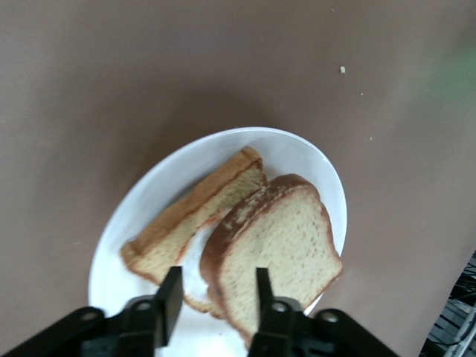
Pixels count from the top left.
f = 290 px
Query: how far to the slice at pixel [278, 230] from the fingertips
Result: 5.7 cm.
